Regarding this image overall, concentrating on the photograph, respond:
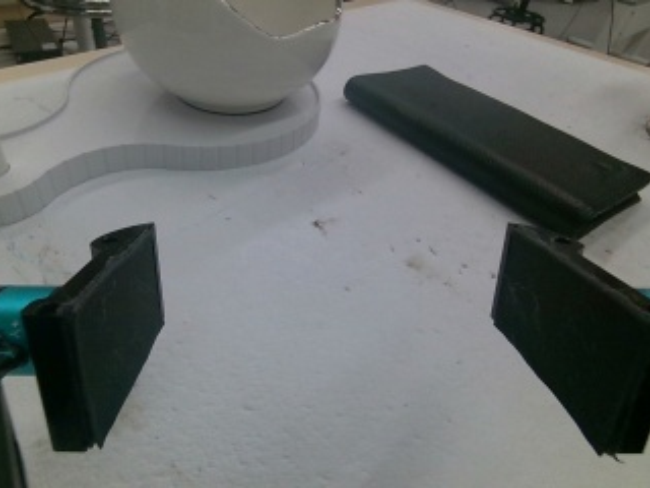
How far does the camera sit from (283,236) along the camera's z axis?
21.7 centimetres

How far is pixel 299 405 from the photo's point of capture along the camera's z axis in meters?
0.152

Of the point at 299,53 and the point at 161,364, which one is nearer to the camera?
the point at 161,364

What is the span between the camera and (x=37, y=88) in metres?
0.289

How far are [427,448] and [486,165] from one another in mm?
176

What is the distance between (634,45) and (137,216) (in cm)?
345.6

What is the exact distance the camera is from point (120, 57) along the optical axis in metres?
0.321

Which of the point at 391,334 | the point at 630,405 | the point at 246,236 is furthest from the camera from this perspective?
the point at 246,236

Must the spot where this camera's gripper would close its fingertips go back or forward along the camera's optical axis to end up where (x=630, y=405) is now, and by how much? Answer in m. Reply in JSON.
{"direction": "back", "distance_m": 0.043}

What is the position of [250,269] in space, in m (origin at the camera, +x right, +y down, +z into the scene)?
(-0.034, 0.011, 0.197)

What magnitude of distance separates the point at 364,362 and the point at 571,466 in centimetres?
7.5

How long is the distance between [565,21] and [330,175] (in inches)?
124.50

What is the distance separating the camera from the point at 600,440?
0.076 metres

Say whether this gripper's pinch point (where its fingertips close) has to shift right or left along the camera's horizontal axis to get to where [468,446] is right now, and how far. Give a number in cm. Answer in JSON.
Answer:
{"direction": "right", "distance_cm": 4.8}

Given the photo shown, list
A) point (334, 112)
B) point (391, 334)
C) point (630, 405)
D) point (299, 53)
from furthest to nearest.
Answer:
point (334, 112) > point (299, 53) > point (391, 334) > point (630, 405)

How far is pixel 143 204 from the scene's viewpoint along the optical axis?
0.715ft

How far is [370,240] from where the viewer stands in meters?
0.225

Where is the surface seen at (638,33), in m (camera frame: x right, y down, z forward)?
(1.793, -1.209, 2.676)

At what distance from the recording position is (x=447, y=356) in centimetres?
17.9

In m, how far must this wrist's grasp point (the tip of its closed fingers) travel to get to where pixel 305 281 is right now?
0.084

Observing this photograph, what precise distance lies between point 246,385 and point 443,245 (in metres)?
0.128

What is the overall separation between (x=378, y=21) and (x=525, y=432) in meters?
0.500

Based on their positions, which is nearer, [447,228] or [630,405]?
[630,405]

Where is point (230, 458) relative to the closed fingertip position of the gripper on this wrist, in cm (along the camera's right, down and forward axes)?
(-3.0, 5.9, 2.1)

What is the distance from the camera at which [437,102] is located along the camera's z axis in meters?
0.319

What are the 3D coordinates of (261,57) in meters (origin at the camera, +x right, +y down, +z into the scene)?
(-0.034, -0.098, 0.231)
